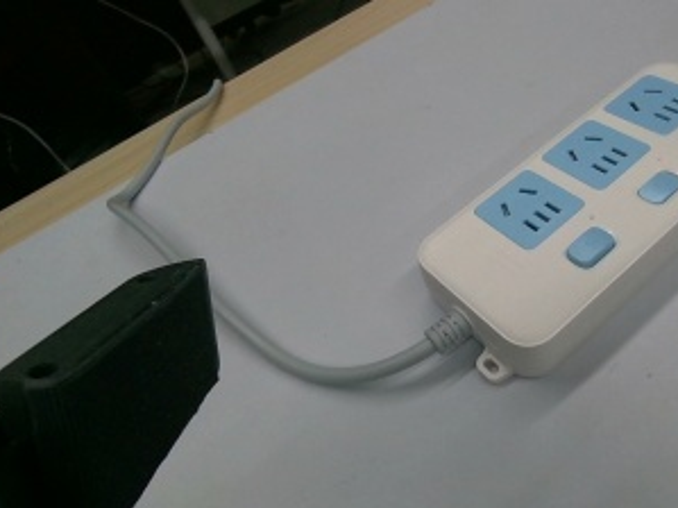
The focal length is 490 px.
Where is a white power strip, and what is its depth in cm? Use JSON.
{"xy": [536, 261], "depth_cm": 19.1}
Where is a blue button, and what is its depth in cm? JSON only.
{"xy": [592, 243], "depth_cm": 18.7}
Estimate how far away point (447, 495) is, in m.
0.176
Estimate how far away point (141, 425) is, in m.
0.072
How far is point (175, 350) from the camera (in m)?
0.080
